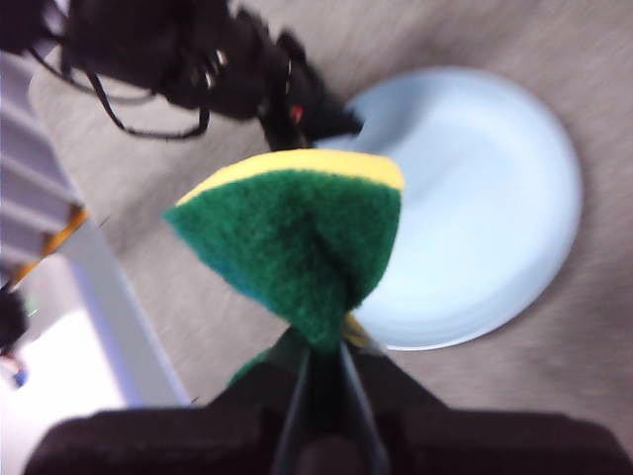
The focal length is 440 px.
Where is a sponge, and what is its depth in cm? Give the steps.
Position in the image: (295, 225)
Opposite edges: (234, 165), (380, 275)
Apparent size = √((380 − 234)² + (275 − 165)²) = 183 px
Real size ≈ 4.2 cm
Distance from the camera = focal length × real size ÷ apparent size = 440 × 4.2 ÷ 183 = 10.1 cm
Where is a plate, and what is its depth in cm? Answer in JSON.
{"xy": [487, 160], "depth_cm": 32.7}
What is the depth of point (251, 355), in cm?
35.2
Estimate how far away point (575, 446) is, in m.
0.054
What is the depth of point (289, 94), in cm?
31.1
